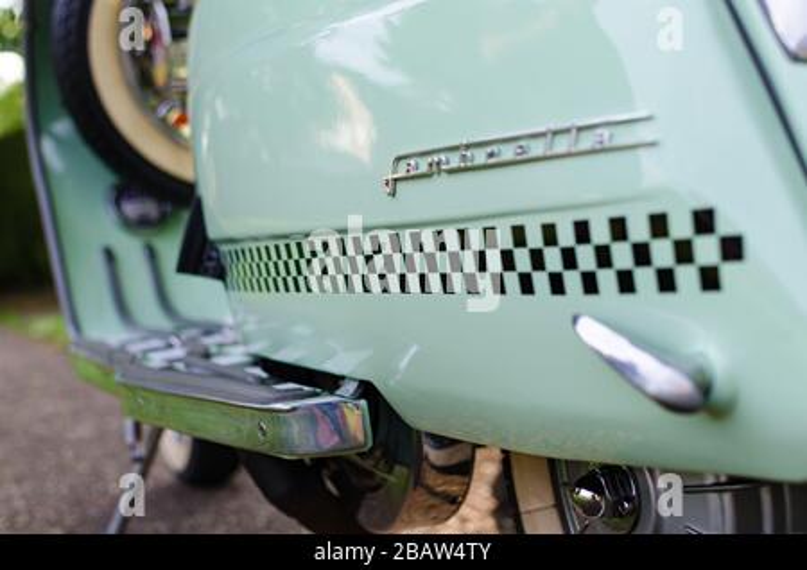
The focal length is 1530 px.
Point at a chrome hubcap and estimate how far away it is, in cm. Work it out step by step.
Location: (607, 499)
Edge pixels: (574, 483), (637, 513)
Span in the image = √((637 − 574)² + (513 − 483)²) = 70 px
True span ≈ 4.5 cm
Distance = focal length × true span ÷ span in the image = 1530 × 4.5 ÷ 70 = 98.4 cm
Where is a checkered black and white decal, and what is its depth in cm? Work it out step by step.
Location: (499, 260)
Edge pixels: (226, 267), (743, 250)
Span in the image = √((743 − 226)² + (267 − 250)²) = 517 px
True span ≈ 29.8 cm
Distance = focal length × true span ÷ span in the image = 1530 × 29.8 ÷ 517 = 88.2 cm
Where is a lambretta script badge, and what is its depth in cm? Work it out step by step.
Location: (520, 147)
Edge pixels: (384, 180), (650, 119)
Span in the image = √((650 − 384)² + (180 − 119)²) = 273 px
True span ≈ 15.3 cm
Distance = focal length × true span ÷ span in the image = 1530 × 15.3 ÷ 273 = 85.7 cm
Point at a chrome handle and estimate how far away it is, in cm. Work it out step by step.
Location: (644, 368)
Edge pixels: (574, 321), (703, 407)
Span in the image = √((703 − 574)² + (407 − 321)²) = 155 px
True span ≈ 8.1 cm
Distance = focal length × true span ÷ span in the image = 1530 × 8.1 ÷ 155 = 80.0 cm
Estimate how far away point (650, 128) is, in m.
0.815
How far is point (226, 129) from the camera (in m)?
1.120
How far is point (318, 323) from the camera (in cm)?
106.3
